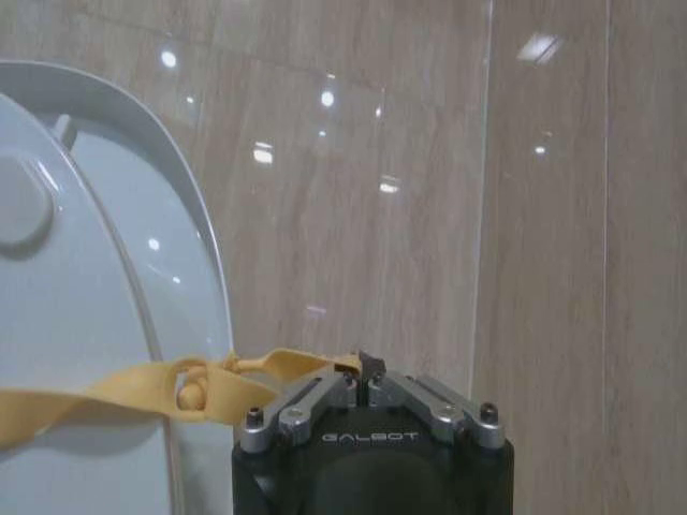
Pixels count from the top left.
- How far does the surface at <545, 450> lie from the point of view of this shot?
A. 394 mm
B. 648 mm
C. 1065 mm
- A. 394 mm
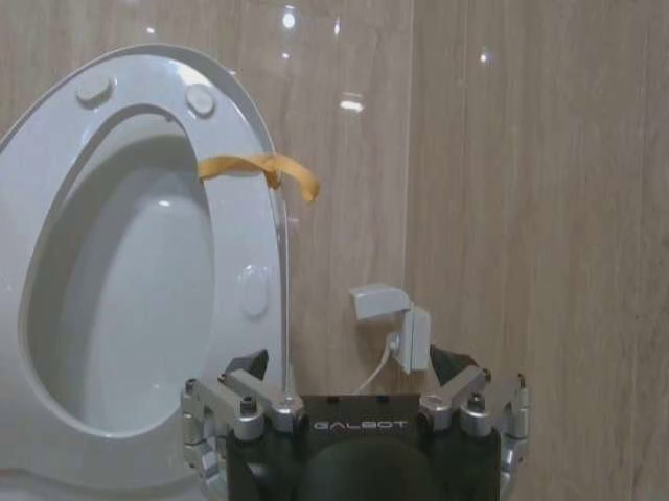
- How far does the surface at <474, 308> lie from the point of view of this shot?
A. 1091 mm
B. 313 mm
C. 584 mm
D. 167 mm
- C. 584 mm
